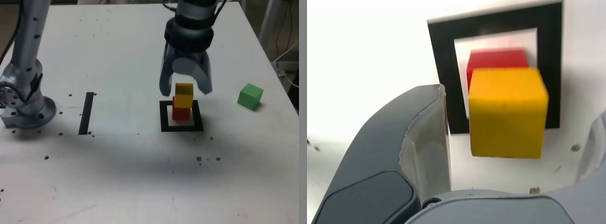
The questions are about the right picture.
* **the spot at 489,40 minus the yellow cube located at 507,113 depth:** 0.06 metres
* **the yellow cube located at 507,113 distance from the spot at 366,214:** 0.10 metres
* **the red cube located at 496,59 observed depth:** 0.19 metres
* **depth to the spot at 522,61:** 0.18 metres
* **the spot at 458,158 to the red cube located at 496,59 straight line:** 0.12 metres
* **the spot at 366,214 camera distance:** 0.06 metres
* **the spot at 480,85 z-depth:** 0.15 metres
